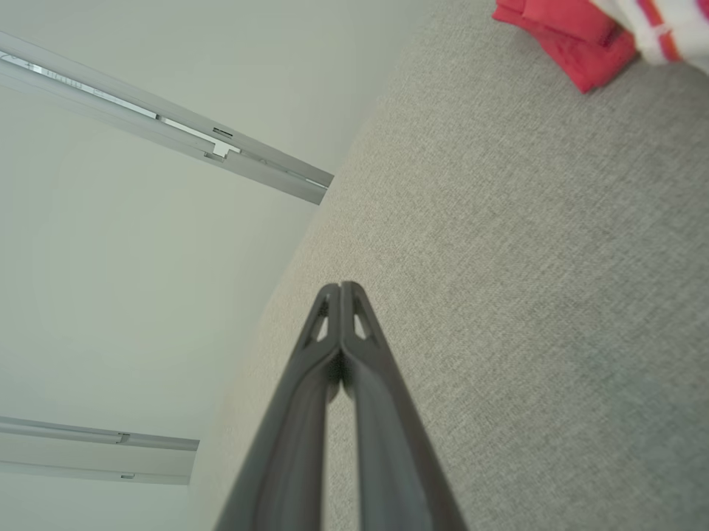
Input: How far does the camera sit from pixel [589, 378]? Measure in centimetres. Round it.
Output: The distance between the lens and pixel [589, 378] is 13 centimetres.
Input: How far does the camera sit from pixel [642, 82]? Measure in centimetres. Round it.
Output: The distance between the lens and pixel [642, 82] is 14 centimetres.
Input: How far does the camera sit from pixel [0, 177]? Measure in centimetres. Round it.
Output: The distance between the lens and pixel [0, 177] is 53 centimetres.
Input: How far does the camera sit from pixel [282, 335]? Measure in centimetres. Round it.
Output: The distance between the lens and pixel [282, 335] is 39 centimetres.
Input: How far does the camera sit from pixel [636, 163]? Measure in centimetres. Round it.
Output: The distance between the lens and pixel [636, 163] is 14 centimetres.
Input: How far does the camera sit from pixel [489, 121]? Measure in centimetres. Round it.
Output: The distance between the lens and pixel [489, 121] is 21 centimetres.
